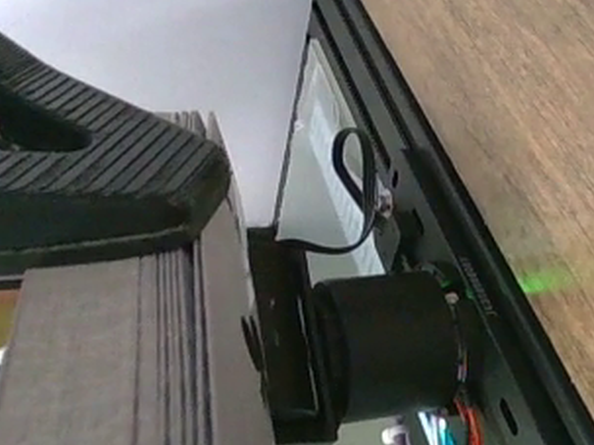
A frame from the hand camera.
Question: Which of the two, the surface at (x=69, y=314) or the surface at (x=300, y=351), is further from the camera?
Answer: the surface at (x=300, y=351)

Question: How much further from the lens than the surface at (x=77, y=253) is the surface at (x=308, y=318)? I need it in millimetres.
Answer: 230 millimeters

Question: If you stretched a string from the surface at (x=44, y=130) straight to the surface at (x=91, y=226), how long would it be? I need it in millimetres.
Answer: 22 millimeters

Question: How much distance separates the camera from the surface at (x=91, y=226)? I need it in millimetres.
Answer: 80 millimeters

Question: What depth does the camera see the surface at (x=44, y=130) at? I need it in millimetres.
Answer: 96 millimeters

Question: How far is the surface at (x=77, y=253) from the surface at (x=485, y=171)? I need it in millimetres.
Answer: 266 millimeters

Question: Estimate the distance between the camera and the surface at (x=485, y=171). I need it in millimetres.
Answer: 324 millimeters

